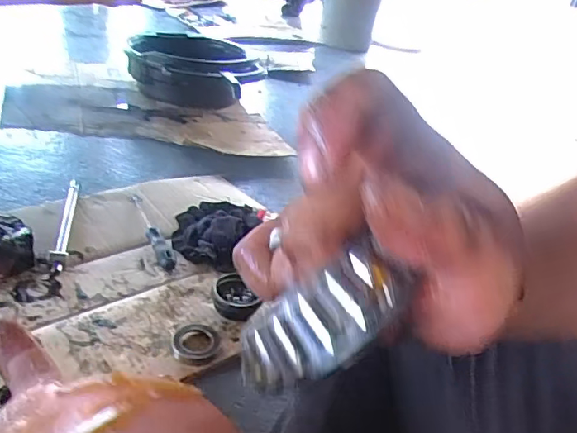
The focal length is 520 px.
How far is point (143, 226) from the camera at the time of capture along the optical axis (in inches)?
34.26

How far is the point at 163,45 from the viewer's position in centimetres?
154.5

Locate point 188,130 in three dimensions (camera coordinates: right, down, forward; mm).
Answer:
(-254, -220, 1320)

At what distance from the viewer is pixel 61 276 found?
0.75 meters

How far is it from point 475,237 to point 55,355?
597 mm

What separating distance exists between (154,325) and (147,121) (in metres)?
0.75

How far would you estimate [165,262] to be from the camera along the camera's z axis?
79.2 centimetres

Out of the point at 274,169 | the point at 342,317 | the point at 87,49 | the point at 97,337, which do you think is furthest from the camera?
the point at 87,49

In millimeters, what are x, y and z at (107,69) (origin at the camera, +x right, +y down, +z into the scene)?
(-554, -450, 1590)

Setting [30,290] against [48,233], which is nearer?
[30,290]

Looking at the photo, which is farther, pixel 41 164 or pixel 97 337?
pixel 41 164

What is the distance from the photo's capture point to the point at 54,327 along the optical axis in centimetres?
66.0

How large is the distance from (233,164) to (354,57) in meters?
1.56

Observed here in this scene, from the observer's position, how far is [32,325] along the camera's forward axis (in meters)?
0.67

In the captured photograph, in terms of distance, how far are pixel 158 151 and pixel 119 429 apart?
1.12 meters

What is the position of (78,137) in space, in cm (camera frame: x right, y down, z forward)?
(-48.1, -18.1, 118.5)

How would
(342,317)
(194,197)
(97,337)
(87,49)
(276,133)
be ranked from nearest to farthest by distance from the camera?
1. (342,317)
2. (97,337)
3. (194,197)
4. (276,133)
5. (87,49)

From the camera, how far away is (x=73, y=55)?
1.86 meters

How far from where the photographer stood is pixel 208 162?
114.4cm

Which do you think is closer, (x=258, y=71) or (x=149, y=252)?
(x=149, y=252)

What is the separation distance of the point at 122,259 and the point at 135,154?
0.42m

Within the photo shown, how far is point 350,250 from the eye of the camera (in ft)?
0.53

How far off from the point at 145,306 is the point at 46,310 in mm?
126
